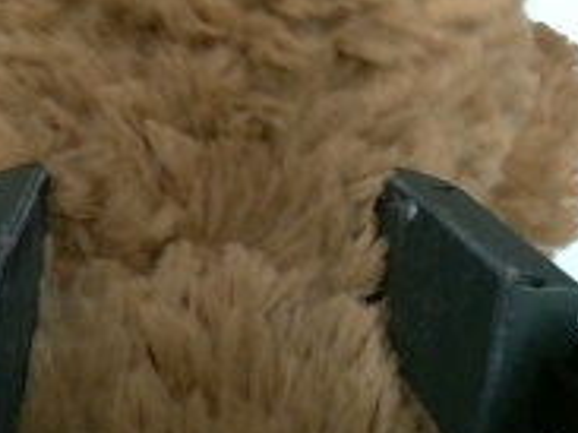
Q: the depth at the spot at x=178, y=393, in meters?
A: approx. 0.092 meters
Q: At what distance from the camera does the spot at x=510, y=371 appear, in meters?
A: approx. 0.078 meters
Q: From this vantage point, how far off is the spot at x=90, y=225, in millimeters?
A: approx. 101 millimeters
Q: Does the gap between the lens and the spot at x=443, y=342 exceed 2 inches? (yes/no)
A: yes
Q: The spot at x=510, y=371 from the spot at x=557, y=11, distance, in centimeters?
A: approx. 17.3 centimeters
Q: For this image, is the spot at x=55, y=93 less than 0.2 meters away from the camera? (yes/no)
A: yes
